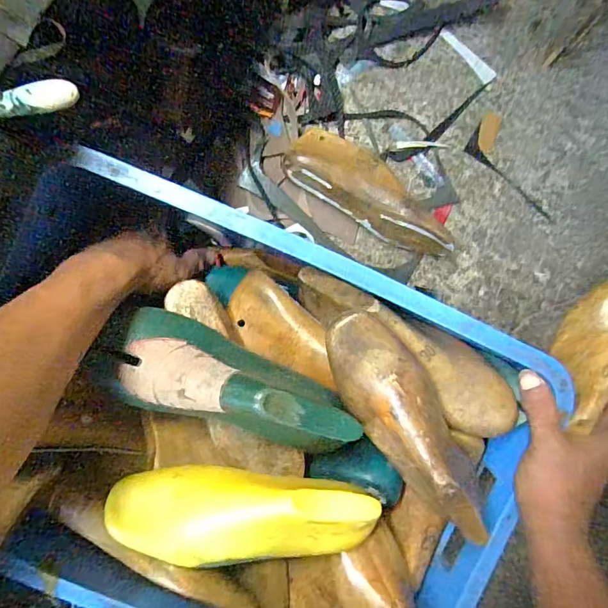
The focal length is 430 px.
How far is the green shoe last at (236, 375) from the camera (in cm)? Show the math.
Endpoints: (122, 350), (363, 430)
Actual span ~ 22.1 cm
Span in pixels = sqrt((363 - 122)**2 + (430 - 350)**2) = 254 px
Distance from the camera = focal length * actual span / span in pixels = 430 * 22.1 / 254 = 37.4 cm
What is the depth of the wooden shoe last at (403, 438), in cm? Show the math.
Endpoints: (331, 323), (487, 541)
Actual span ~ 23.4 cm
Span in pixels = sqrt((487 - 331)**2 + (541 - 323)**2) = 268 px
Distance from the camera = focal length * actual span / span in pixels = 430 * 23.4 / 268 = 37.5 cm
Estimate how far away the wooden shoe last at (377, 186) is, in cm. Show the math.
Endpoints: (290, 143), (455, 247)
Actual span ~ 26.7 cm
Span in pixels = sqrt((455 - 290)**2 + (247 - 143)**2) = 195 px
Distance from the camera = focal length * actual span / span in pixels = 430 * 26.7 / 195 = 58.9 cm
